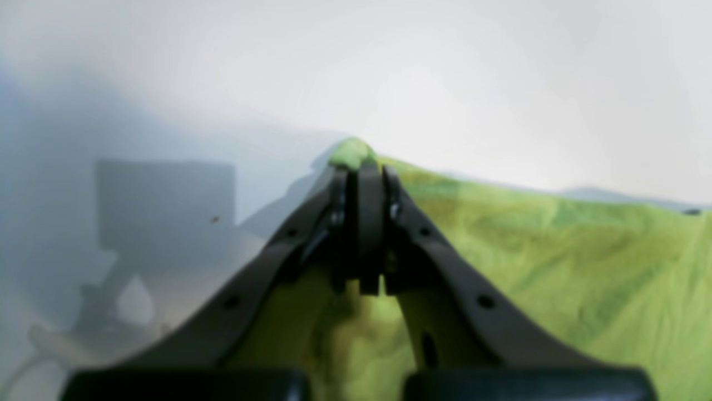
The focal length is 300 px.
- What's the camera's distance to the t-shirt located at <557, 262>, in inches? Leave out the unit.
= 5.4
- Which is closer to the camera if you compare pixel <467, 282> and pixel <324, 127>?
= pixel <467, 282>
- Report the point-to-point distance between pixel <363, 234> and the t-shirt located at <557, 262>. Answer in inches. Leave out the unit.
= 3.9
- From where this photo was taken, how far away is pixel <82, 269>, in inches? Leave out the unit.
= 4.7
